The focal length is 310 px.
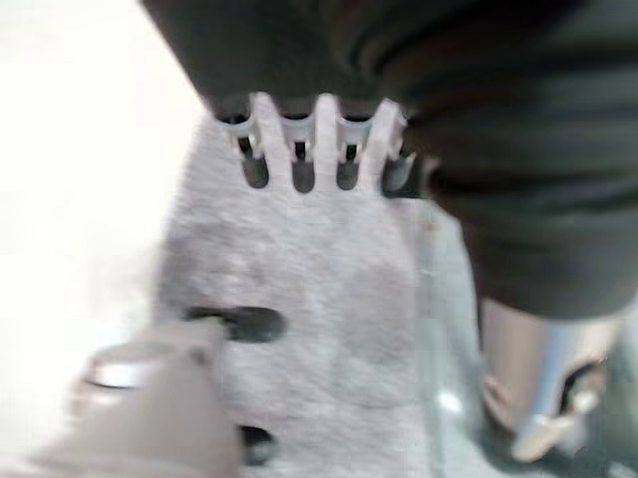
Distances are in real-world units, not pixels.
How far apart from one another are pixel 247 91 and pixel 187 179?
2.110 ft

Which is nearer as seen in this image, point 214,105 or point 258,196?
point 214,105

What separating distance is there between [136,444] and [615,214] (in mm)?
245

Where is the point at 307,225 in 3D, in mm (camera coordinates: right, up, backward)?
(-37, 67, -674)

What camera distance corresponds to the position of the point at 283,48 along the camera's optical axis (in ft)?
0.197

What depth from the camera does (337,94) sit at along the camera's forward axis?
0.069 metres

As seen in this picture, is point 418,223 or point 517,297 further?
point 418,223

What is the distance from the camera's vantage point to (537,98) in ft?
0.133

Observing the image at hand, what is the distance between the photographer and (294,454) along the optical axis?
64.0 centimetres

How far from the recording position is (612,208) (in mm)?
46

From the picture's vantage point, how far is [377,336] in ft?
2.223

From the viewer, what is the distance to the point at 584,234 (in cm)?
5.1

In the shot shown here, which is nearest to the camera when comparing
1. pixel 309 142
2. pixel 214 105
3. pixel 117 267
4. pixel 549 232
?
pixel 549 232

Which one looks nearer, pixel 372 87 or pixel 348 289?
pixel 372 87

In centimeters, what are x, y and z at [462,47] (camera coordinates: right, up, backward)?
(1.8, 2.8, -4.2)

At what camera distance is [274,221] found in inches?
26.22

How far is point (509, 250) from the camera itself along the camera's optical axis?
6.2cm

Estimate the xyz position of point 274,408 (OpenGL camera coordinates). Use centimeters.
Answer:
(-10.1, -30.9, -64.1)

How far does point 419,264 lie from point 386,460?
42.2cm

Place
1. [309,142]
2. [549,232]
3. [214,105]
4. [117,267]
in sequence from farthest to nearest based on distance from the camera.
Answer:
[117,267] > [309,142] > [214,105] > [549,232]

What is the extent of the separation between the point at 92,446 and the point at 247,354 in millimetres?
472

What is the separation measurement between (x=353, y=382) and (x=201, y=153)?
1.883 feet

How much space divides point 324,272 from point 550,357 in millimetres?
599
